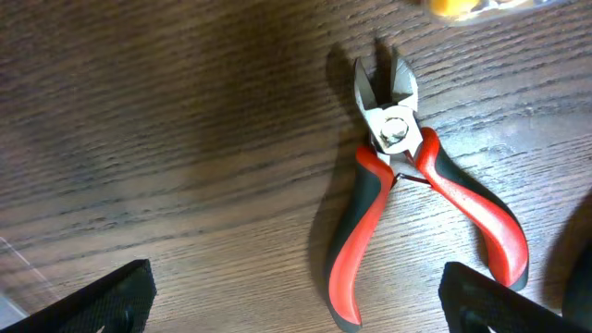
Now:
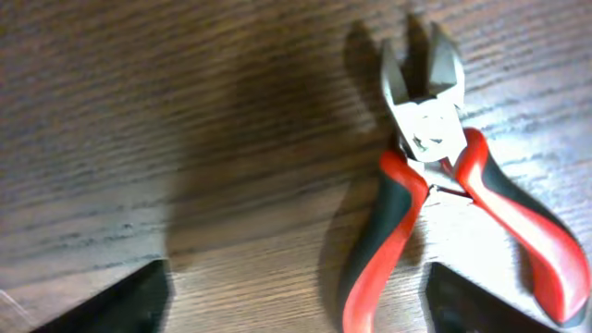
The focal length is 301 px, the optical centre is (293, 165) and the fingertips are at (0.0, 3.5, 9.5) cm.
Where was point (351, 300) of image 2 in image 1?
[335, 271]
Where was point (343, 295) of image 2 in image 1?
[329, 267]
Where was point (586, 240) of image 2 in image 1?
[527, 220]
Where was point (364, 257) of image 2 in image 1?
[345, 234]
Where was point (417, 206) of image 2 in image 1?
[386, 192]
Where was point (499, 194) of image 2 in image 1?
[450, 181]
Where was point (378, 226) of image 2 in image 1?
[355, 209]
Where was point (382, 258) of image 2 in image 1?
[359, 234]
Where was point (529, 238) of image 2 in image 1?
[477, 216]
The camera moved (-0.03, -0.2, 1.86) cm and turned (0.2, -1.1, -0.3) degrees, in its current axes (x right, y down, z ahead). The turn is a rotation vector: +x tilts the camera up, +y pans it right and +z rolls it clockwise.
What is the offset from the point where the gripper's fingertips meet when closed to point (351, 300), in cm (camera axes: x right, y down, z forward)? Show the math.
Same point in image 1: (335, 271)
Lens distortion: small
With the camera's turn undone = (335, 271) rotated by (-0.2, 1.1, 0.3) degrees = (340, 273)
Shift in y = 273 - 300 = -27 px
Pixels from centre = 273 - 165 = 108 px
Depth = (focal length × move down - pixels from centre × move ahead) / shift = (301 × (-0.2) - 108 × 1.86) / (-27) = (-60.2 - 200.88) / (-27) = -261.08 / (-27) = 9.7 cm
Right of the camera = (x - centre x) × depth / focal length = (351 - 293) × 9.7 / 301 = 1.9 cm
Down from the camera = (y - centre y) × depth / focal length = (300 - 165) × 9.7 / 301 = 4.4 cm
Offset = (right, down, depth) - fingertips = (1.9, 4.4, 9.7) - (0.0, 3.5, 9.5) = (1.9, 0.9, 0.2) cm
Between the fingers? yes
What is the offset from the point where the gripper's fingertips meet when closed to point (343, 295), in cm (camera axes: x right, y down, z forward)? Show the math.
Same point in image 1: (329, 267)
Lens distortion: small
With the camera's turn undone = (329, 267) rotated by (-0.2, 1.1, 0.3) degrees = (334, 269)
Shift in y = 269 - 295 = -26 px
Pixels from centre = 269 - 165 = 104 px
Depth = (focal length × move down - pixels from centre × move ahead) / shift = (301 × (-0.2) - 104 × 1.86) / (-26) = (-60.2 - 193.44) / (-26) = -253.64 / (-26) = 9.8 cm
Right of the camera = (x - centre x) × depth / focal length = (343 - 293) × 9.8 / 301 = 1.6 cm
Down from the camera = (y - centre y) × depth / focal length = (295 - 165) × 9.8 / 301 = 4.2 cm
Offset = (right, down, depth) - fingertips = (1.6, 4.2, 9.8) - (0.0, 3.5, 9.5) = (1.6, 0.7, 0.3) cm
Between the fingers? yes
